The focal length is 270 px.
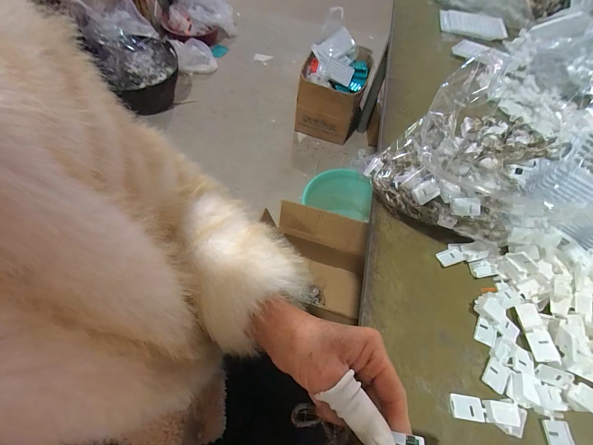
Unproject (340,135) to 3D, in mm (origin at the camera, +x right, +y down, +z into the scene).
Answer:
(224, -442, 1397)

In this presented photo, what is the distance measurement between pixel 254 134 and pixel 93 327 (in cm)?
134.2

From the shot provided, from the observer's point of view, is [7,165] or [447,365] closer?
[7,165]

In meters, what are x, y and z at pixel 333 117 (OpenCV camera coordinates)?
(0.179, -0.502, 1.311)

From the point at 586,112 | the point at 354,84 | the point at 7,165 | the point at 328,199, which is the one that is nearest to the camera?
the point at 7,165

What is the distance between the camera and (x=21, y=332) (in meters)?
0.128

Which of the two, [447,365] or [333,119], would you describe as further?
[333,119]

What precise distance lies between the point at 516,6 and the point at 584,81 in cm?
36.2

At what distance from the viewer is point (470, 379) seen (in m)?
0.271

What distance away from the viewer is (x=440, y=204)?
315mm

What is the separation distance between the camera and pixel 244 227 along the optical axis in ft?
0.951

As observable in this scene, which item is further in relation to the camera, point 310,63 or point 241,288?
point 310,63

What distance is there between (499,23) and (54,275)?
0.934 metres

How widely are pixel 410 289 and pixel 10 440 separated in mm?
327

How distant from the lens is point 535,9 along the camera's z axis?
2.308ft

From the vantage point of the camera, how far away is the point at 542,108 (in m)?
0.508

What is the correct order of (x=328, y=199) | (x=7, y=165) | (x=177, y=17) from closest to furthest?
(x=7, y=165) → (x=328, y=199) → (x=177, y=17)

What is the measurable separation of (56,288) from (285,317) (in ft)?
0.485

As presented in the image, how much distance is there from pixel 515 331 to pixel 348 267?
75.3 cm

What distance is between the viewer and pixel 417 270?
330 millimetres

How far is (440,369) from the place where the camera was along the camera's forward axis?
276mm

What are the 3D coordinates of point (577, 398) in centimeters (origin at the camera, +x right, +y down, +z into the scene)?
(25.2, 15.7, 24.6)

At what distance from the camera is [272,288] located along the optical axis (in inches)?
9.42
